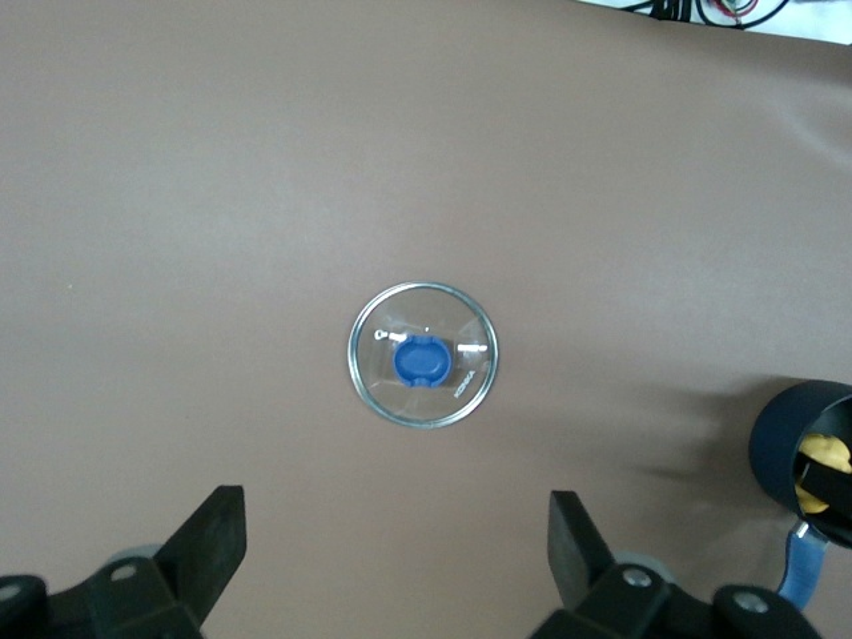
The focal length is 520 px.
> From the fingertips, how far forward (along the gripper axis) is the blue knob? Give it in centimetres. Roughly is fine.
39
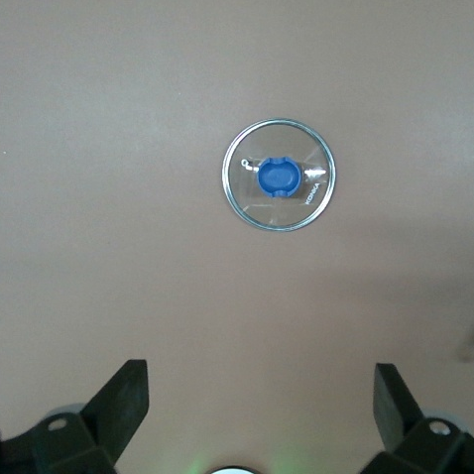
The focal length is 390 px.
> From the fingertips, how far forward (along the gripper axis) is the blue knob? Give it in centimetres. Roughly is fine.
40
